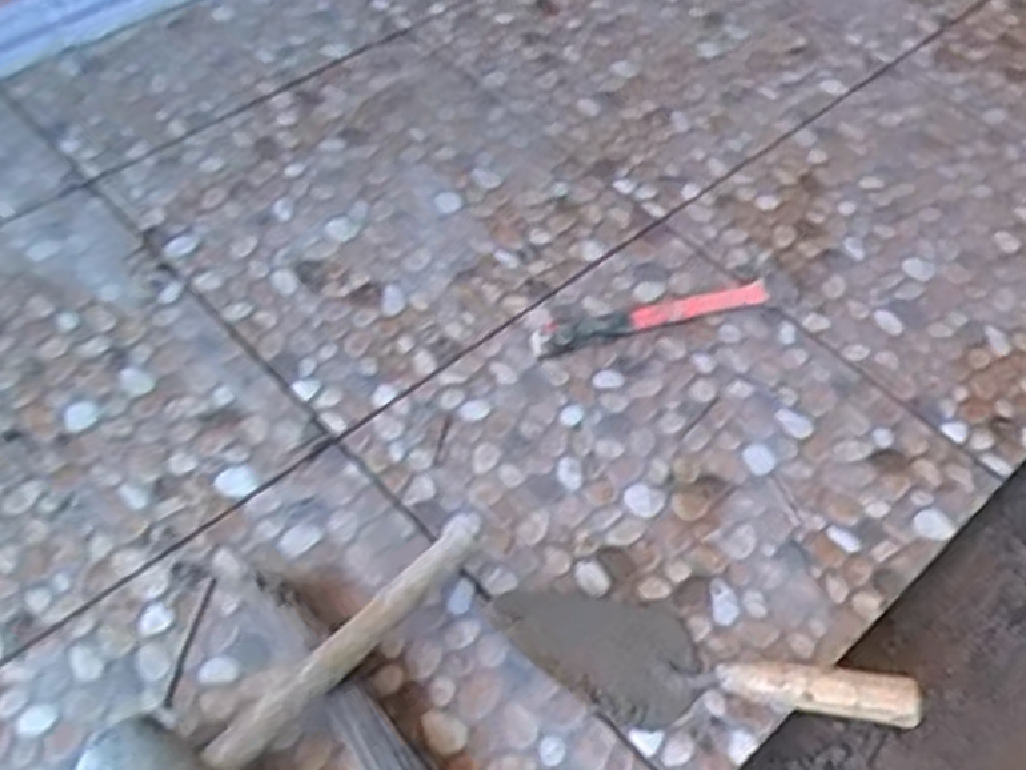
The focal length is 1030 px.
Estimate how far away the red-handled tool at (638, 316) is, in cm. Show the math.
Edges: (531, 345), (766, 287)
Physical size parallel to the image plane ≈ 22.2 cm
Size in the image = √((766 − 531)² + (345 − 287)²) = 242 px
Depth = focal length × physical size / size in the image = 1030 × 22.2 / 242 = 94.5 cm
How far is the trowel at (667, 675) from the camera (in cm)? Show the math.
Edges: (487, 608), (922, 715)
Physical size parallel to the image plane ≈ 31.9 cm
Size in the image = √((922 − 487)² + (715 − 608)²) = 448 px
Depth = focal length × physical size / size in the image = 1030 × 31.9 / 448 = 73.3 cm
